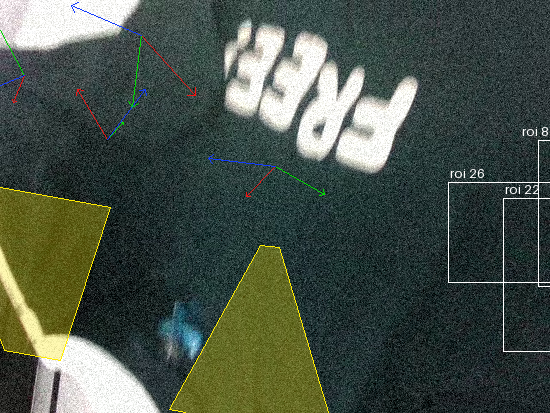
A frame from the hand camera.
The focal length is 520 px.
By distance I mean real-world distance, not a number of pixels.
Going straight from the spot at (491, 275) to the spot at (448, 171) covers 2.2 inches.
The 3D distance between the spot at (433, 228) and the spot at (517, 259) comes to 1.6 inches.
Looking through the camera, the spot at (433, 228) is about 10.2 inches away.
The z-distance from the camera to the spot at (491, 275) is 9.4 inches.
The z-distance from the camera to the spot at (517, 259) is 9.1 inches.
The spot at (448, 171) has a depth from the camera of 10.3 inches.
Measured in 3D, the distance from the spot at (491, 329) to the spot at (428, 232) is 2.1 inches.
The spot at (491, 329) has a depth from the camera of 9.2 inches.
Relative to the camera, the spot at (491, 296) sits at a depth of 9.3 inches.
